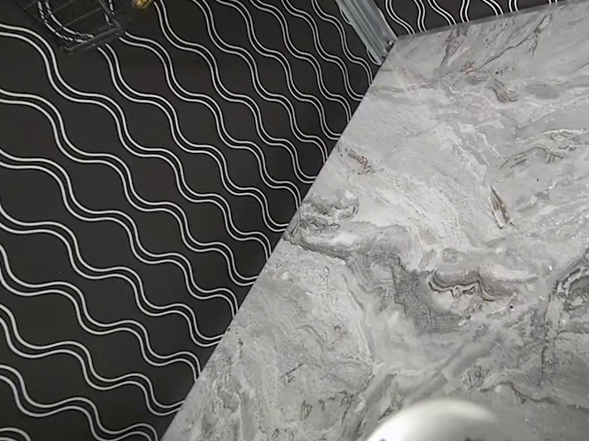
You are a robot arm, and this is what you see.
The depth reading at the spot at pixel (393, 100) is 66.1 cm.
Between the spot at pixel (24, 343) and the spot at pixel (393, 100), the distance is 47.6 cm.
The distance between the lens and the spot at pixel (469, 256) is 42.4 cm.
